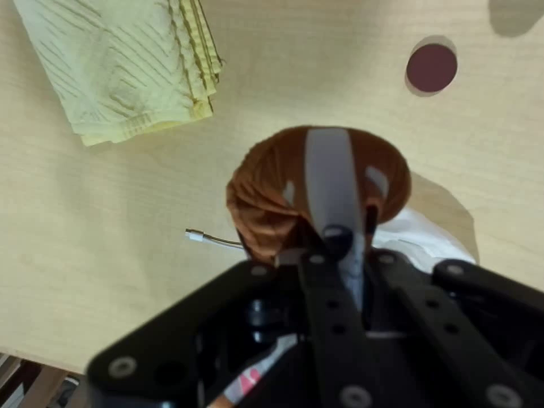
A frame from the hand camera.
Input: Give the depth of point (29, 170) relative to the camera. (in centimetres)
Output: 48 centimetres
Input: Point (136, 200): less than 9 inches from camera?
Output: No
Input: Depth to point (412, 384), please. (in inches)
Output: 3 inches
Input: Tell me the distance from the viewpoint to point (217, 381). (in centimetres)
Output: 10 centimetres
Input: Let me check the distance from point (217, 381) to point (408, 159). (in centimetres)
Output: 36 centimetres
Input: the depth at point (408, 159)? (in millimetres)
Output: 418 millimetres
